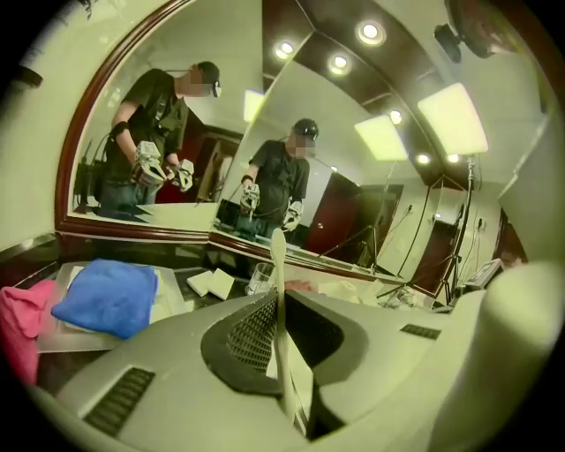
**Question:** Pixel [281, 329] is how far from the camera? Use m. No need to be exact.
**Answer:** 0.09 meters, roughly.

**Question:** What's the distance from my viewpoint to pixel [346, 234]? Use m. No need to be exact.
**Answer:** It's roughly 2.14 meters from the lens.

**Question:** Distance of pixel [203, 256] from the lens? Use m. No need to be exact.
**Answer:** 0.38 meters.

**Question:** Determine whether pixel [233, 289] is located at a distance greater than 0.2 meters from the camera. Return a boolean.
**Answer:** true

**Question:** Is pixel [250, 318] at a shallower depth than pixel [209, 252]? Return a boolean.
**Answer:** true

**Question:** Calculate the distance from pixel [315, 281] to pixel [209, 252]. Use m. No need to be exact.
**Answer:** About 0.41 meters.

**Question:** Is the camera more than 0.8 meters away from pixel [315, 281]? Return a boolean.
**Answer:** false

